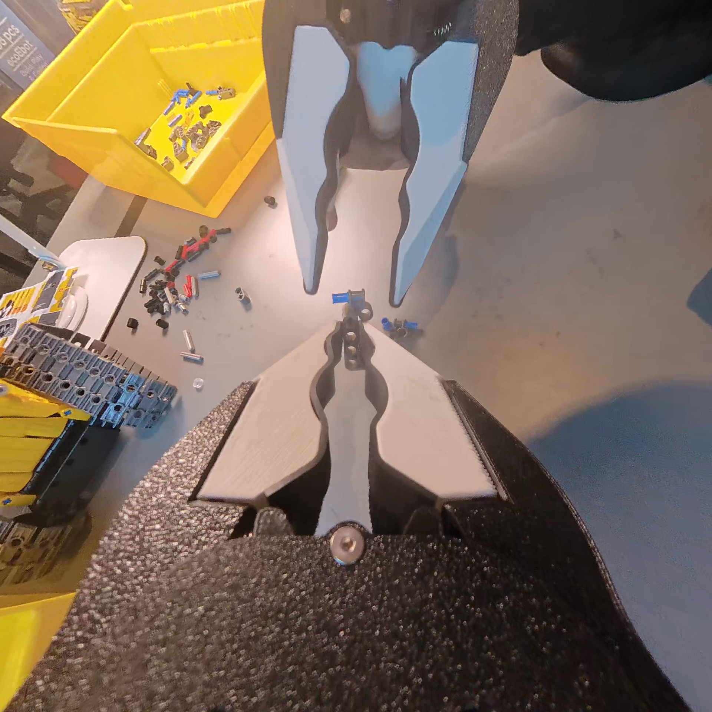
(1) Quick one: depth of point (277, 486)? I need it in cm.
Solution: 6.5
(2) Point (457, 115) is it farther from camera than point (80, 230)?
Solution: No
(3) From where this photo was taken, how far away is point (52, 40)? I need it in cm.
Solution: 37.5
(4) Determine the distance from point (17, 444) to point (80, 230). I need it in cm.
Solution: 35.3
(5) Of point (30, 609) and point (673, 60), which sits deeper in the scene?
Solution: point (673, 60)
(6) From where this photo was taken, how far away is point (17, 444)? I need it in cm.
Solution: 19.4
